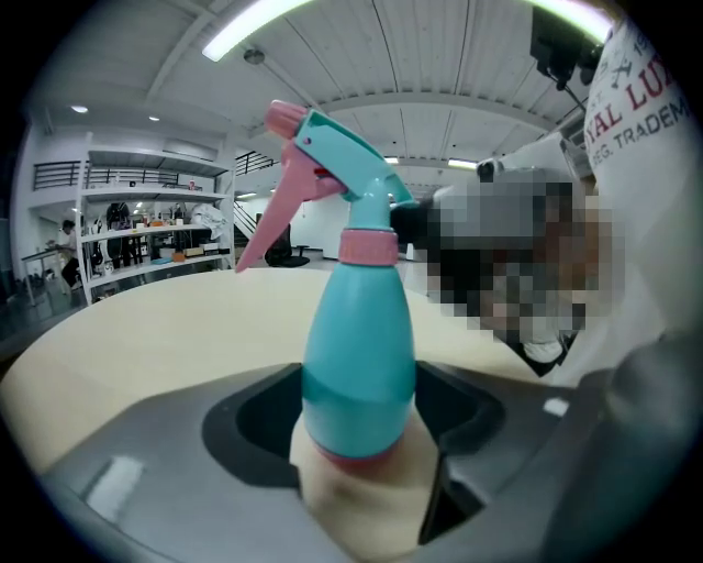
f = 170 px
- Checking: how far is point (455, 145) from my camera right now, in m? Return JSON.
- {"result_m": 2.360}
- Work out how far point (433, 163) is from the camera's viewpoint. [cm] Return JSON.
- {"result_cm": 311.1}
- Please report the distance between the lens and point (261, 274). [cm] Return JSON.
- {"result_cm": 57.3}
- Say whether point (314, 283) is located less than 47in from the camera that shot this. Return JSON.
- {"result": true}
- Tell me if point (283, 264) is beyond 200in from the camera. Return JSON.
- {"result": false}
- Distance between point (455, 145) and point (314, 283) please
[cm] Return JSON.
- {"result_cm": 379.6}
